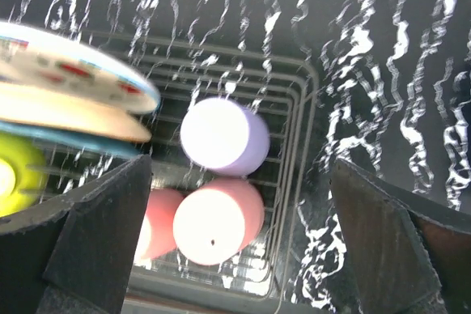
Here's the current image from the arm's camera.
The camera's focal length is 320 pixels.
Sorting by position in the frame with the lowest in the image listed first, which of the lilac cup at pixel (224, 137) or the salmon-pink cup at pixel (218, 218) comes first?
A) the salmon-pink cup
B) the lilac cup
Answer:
A
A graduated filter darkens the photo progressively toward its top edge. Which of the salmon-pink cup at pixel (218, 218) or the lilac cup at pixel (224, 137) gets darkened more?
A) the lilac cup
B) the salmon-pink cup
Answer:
A
